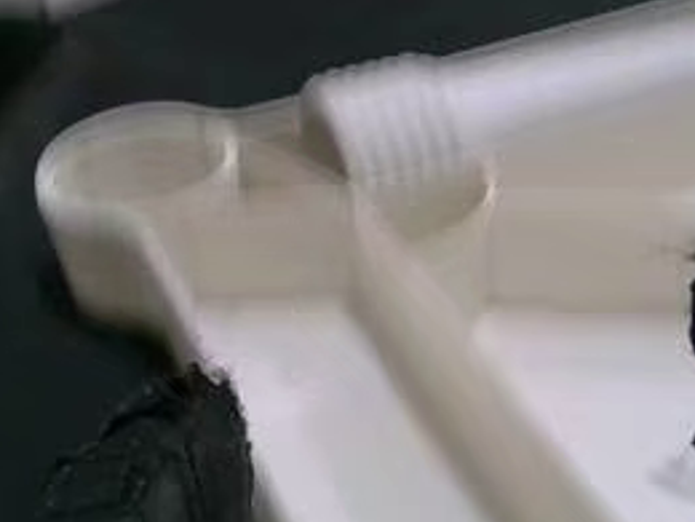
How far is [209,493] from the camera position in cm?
9.4

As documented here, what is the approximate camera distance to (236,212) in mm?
292

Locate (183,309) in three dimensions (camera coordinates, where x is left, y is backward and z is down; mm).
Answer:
(42, -283, 13)

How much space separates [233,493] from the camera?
0.335 feet

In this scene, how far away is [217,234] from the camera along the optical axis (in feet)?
0.954

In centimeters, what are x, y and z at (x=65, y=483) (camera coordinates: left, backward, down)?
(2.1, -8.3, 1.7)

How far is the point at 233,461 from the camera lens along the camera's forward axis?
103 millimetres

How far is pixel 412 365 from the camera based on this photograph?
0.881ft

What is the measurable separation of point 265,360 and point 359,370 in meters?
0.024

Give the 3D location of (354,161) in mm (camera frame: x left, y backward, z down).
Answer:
(-2, -294, -26)

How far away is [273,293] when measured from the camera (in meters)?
0.292

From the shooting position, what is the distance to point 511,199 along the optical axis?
11.55 inches

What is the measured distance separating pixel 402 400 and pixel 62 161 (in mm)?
138

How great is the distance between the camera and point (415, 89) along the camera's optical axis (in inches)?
12.07

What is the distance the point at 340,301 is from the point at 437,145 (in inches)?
1.98
